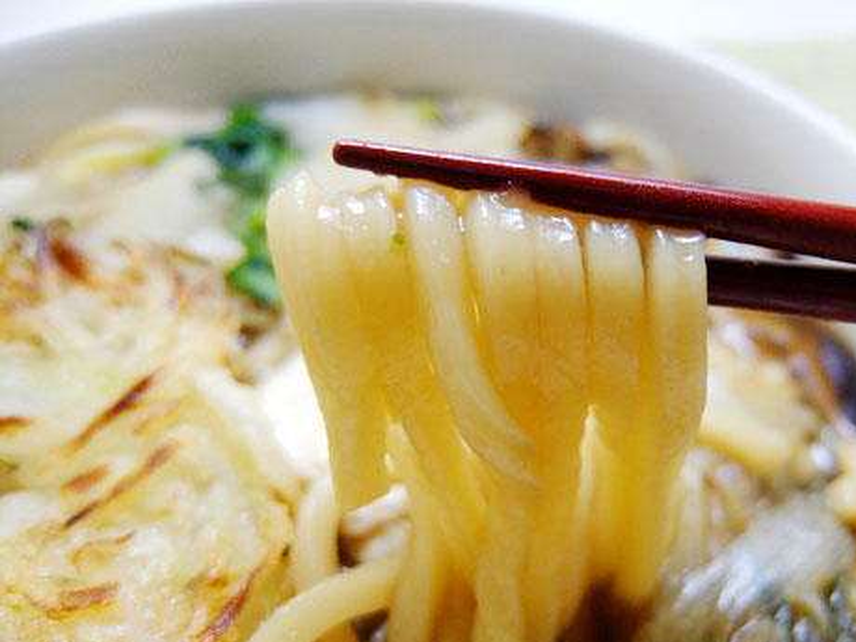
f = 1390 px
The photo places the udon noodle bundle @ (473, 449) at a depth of 0.198 meters.
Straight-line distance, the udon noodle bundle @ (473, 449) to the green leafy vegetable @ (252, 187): 0.121 meters.
